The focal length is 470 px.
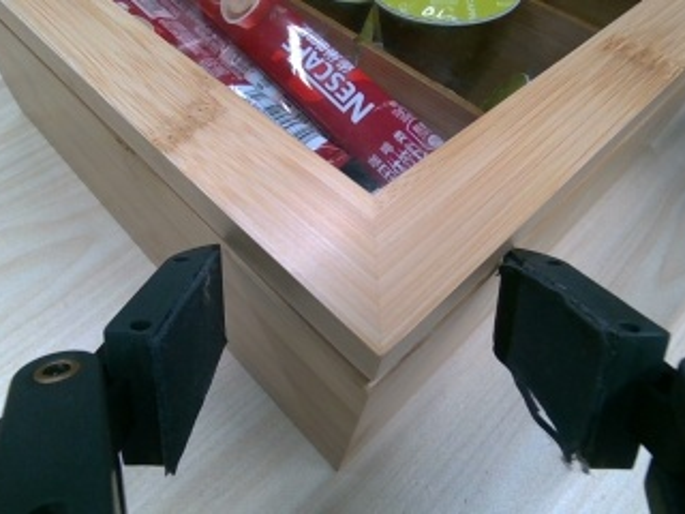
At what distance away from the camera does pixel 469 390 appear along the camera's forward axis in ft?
0.527

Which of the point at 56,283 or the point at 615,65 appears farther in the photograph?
the point at 56,283

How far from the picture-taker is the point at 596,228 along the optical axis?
0.207m

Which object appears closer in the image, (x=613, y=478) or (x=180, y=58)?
(x=180, y=58)

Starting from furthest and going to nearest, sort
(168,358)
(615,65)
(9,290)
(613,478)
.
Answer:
(9,290)
(613,478)
(615,65)
(168,358)

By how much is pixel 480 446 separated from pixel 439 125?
10.2 centimetres

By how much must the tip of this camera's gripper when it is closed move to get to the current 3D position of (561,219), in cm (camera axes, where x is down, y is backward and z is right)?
(-1.8, -1.7, 5.6)

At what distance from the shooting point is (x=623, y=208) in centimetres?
21.5

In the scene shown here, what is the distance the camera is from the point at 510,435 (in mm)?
153

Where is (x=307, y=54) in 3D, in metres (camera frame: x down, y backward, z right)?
(-0.065, -0.149, -0.012)

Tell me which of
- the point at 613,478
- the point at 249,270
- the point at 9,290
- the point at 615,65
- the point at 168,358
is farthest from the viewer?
the point at 9,290

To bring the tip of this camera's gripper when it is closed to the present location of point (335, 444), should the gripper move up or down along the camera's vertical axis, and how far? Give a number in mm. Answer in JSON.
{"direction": "down", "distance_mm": 38}

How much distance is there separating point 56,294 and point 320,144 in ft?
0.378

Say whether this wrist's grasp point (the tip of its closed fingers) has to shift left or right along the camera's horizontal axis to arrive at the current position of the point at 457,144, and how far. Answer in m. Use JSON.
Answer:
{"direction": "right", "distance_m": 0.017}

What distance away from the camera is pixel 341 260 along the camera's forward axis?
7.4 centimetres

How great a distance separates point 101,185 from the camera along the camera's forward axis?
170mm

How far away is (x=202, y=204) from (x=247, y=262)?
0.045 ft

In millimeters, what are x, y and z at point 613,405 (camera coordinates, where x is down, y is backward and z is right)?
(21, -68, 39)

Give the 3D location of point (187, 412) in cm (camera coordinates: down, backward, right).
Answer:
(2.5, -7.3, -2.5)

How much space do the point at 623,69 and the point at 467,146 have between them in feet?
0.163

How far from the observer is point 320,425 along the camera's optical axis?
114 mm

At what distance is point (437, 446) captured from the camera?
0.149 metres

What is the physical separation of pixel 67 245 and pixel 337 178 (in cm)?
14.8

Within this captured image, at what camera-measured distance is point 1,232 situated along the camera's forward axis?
184 mm

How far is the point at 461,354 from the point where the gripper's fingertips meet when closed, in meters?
0.071

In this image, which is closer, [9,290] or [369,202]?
[369,202]

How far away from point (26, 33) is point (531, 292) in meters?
0.134
